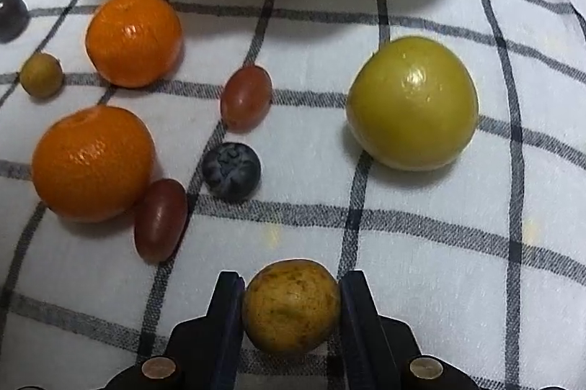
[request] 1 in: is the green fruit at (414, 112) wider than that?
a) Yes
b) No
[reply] a
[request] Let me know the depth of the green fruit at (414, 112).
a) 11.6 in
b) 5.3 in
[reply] b
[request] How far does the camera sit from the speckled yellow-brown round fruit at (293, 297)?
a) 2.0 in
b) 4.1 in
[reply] b
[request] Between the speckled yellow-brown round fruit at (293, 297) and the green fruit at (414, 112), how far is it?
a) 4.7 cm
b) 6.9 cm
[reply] b
